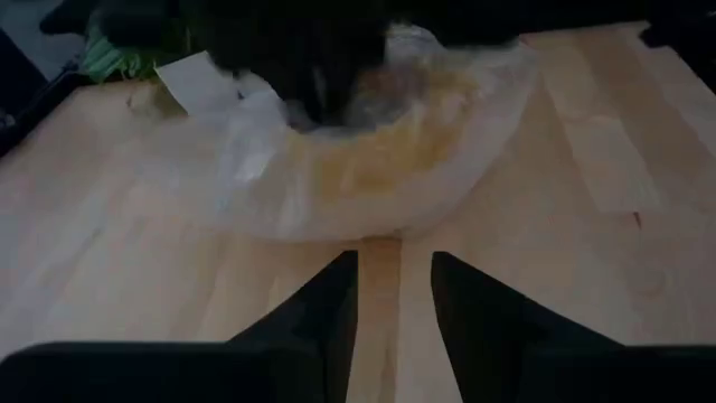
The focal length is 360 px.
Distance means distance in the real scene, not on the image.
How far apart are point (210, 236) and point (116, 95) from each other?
330 millimetres

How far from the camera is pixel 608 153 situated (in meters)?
0.272

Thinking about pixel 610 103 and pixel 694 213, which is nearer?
pixel 694 213

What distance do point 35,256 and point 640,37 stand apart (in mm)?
601

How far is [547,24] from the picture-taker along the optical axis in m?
0.393

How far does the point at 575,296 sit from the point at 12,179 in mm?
544

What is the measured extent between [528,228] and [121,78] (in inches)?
22.02

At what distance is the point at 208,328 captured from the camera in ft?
0.773

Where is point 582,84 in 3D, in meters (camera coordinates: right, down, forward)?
(0.203, -0.110, 0.329)

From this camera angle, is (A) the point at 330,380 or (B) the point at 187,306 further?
(B) the point at 187,306

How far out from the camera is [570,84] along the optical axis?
1.088 ft

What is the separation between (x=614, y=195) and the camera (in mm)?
248

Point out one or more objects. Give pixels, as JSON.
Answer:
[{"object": "mug", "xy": [375, 162]}]

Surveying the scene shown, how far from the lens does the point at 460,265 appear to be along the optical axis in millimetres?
95

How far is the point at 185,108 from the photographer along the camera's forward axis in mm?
385

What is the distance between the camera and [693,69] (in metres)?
0.314

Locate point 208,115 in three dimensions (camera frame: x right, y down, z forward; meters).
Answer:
(-0.169, -0.098, 0.399)

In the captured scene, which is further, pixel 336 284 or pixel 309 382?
pixel 336 284
